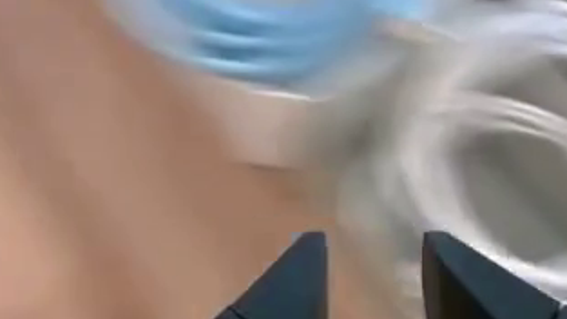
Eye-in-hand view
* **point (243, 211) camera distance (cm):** 32.5
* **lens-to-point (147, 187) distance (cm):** 32.4
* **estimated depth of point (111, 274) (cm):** 29.7
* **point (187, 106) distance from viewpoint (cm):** 34.1
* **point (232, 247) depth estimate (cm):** 31.3
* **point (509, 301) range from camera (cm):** 7.7
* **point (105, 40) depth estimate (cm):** 36.7
